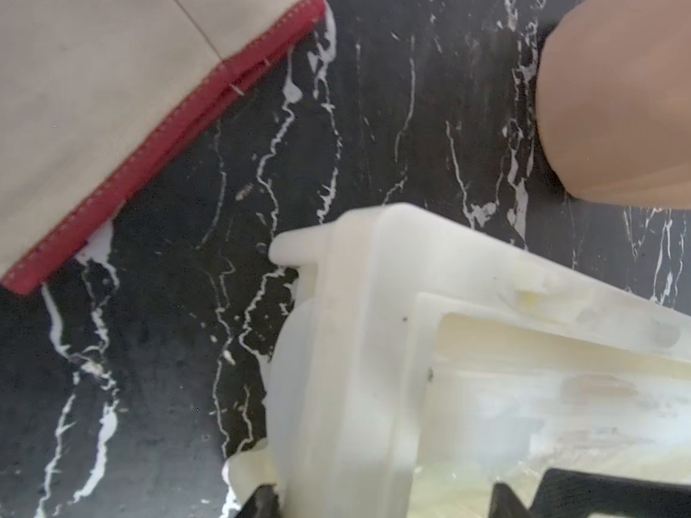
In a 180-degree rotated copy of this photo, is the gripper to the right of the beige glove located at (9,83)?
no

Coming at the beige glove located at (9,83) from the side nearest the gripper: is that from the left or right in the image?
right

